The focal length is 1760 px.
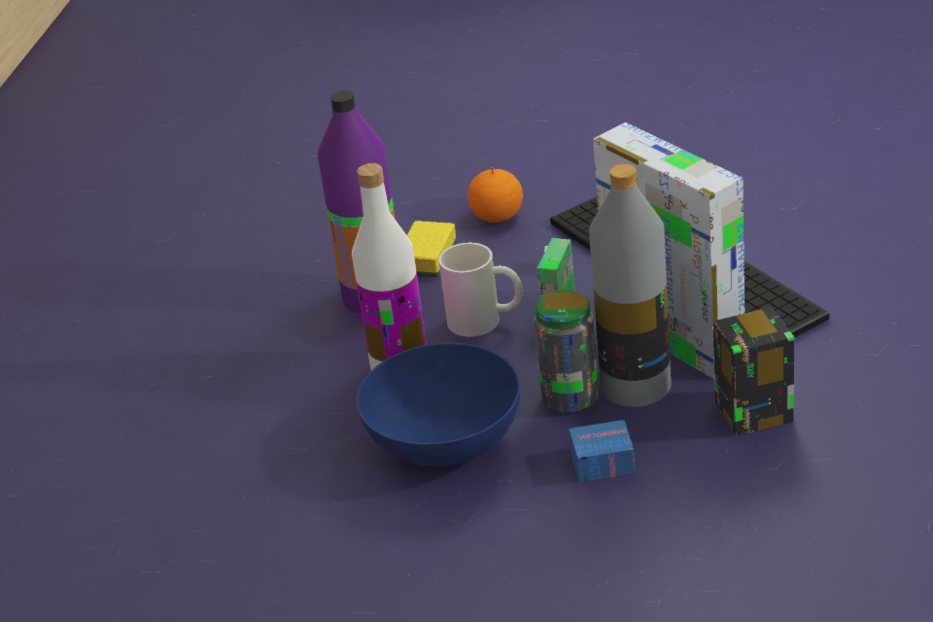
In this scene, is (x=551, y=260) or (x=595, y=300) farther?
(x=551, y=260)

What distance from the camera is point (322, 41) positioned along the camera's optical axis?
3095 millimetres

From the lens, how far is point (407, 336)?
2.205m

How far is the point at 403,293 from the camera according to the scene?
2169 millimetres

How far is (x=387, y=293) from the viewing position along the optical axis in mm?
2161

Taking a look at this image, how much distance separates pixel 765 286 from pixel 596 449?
0.412 meters

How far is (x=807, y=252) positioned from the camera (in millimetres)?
2401

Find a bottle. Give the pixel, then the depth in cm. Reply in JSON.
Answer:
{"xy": [630, 294], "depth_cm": 206.7}

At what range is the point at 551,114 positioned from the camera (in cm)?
279.3

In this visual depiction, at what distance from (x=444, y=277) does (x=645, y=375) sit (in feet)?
1.023

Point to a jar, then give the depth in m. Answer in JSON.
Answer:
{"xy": [566, 351], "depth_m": 2.105}

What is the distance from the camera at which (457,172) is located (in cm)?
267.3

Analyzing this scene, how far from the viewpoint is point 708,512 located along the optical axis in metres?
1.992

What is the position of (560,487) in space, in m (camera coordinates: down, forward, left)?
(0.206, 2.054, -0.110)

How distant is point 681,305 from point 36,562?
2.735ft

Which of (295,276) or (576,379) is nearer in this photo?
(576,379)

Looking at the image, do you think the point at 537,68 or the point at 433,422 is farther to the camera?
the point at 537,68

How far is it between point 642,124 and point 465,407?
2.430 feet

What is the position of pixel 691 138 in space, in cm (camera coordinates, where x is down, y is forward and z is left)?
(-26.4, 268.5, -34.4)
